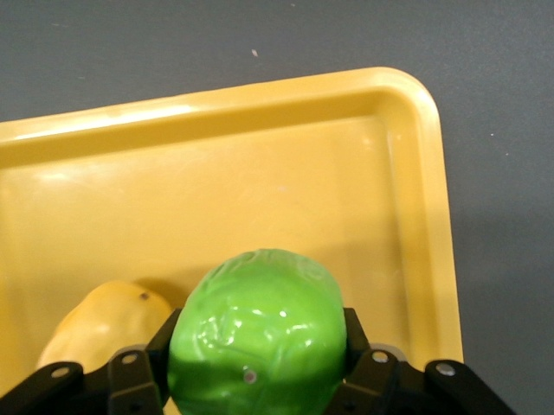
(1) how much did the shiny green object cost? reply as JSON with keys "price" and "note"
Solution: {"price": null, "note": "can't tell the price from a photo"}
(2) Given the point at 229,283 and the tray at 260,173, return the one farther from the camera. Answer in a sentence.
Solution: Between the point at 229,283 and the tray at 260,173, the greater distance from the camera belongs to the tray at 260,173.
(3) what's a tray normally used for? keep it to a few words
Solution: holding or carrying items
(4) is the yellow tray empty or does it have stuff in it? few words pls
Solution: not empty
(5) What is the depth value of the point at 467,74? Answer in a sentence.
Solution: The picture puts the point at 467,74 at a depth of 0.225 m.
(6) Determine whether the point at 256,334 is positioned at a distance of less than 0.09 m from the camera. (yes/no)
Solution: no
